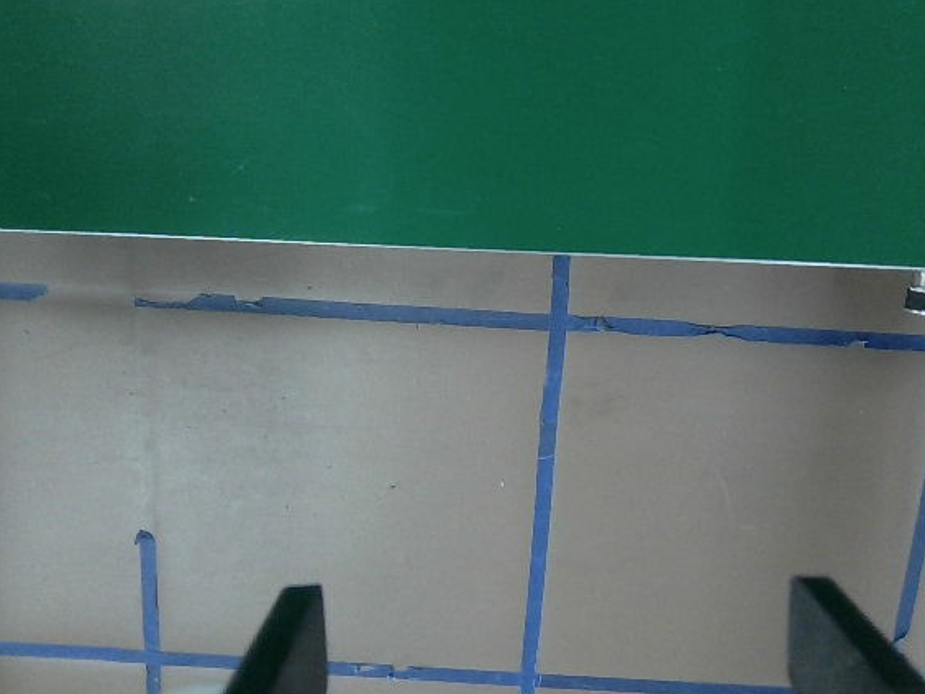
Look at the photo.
To get the tool pointing straight at the belt seen at (492, 76), which way do I go and by how much in inches? Spell it out. Answer: One inch left and six inches up
What's the approach distance from the fingertips to the belt seen at (492, 76) in inches? Spell it out. Answer: Eight inches
